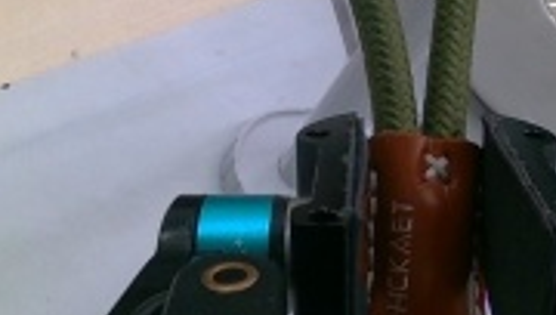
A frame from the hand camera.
- Give me the depth of the spot at <489, 78>. I need it in centimetres. Reply in plain English.
- The z-distance from the camera to the spot at <489, 78> is 29.3 centimetres.
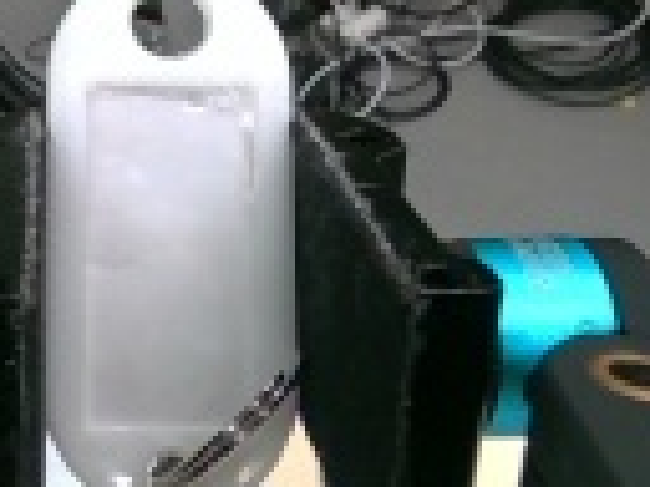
- Give me the depth of the spot at <556, 58>. I need it in centimetres. Reply in plain English.
- The z-distance from the camera to the spot at <556, 58> is 151.3 centimetres.
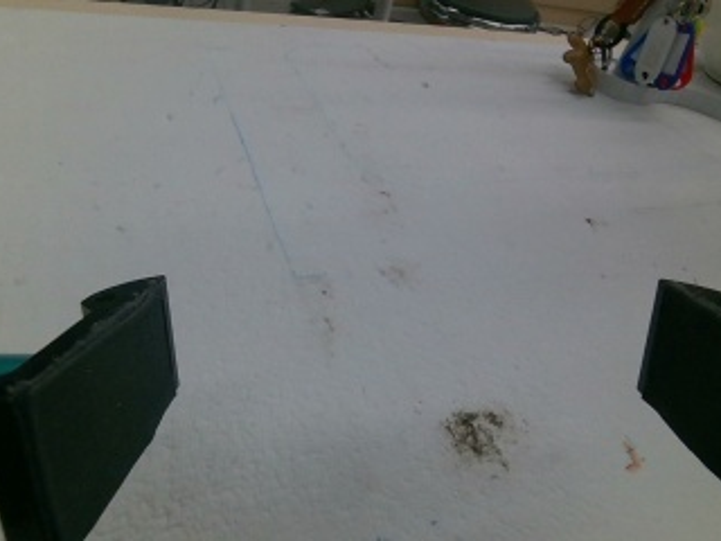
- Give me the depth of the spot at <622, 364>. I need it in centimetres. Reply in plain English.
- The z-distance from the camera to the spot at <622, 364> is 19.8 centimetres.
